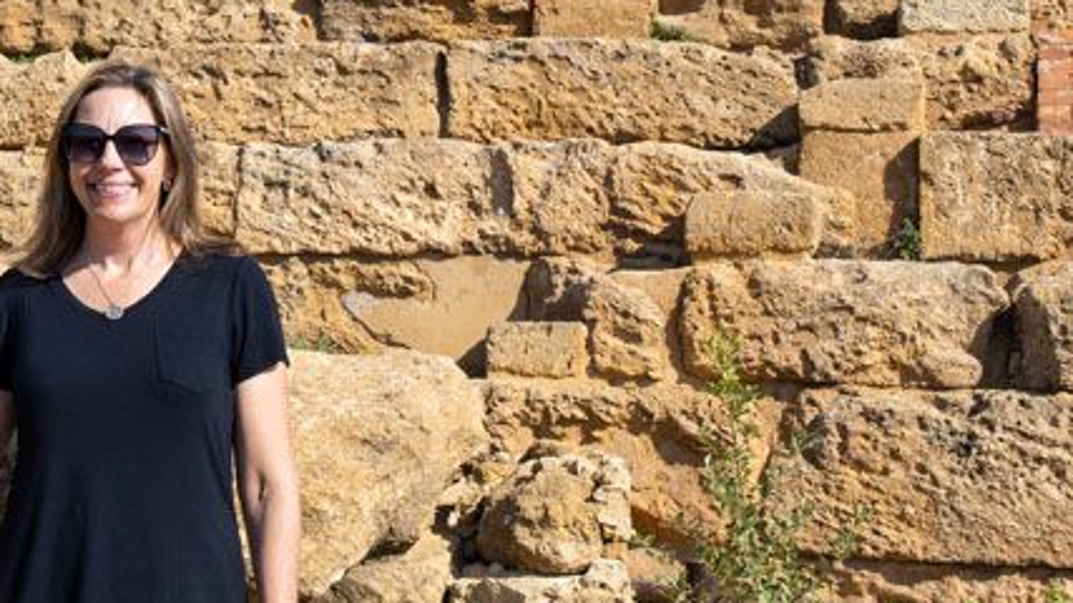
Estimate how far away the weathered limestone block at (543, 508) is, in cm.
463.3
